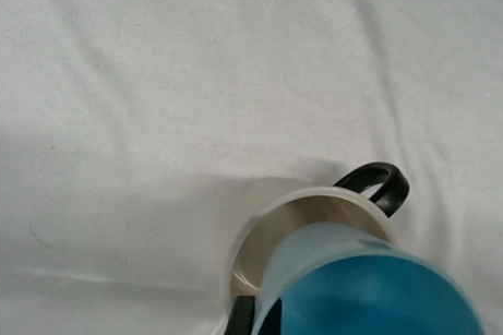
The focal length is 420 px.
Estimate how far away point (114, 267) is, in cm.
26.8
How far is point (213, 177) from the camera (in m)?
0.277
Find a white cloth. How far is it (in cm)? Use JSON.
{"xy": [135, 62], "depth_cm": 26.0}
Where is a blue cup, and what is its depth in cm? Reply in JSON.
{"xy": [357, 295], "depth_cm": 19.5}
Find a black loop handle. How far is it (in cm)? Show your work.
Location: (373, 174)
Endpoints: (355, 170), (405, 199)
Size in the image = sqrt((405 - 355)^2 + (199 - 170)^2) = 58 px
Actual size ≈ 3.7 cm
Distance from the camera = focal length * actual size / size in the image = 420 * 3.7 / 58 = 26.8 cm
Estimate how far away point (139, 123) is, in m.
0.263
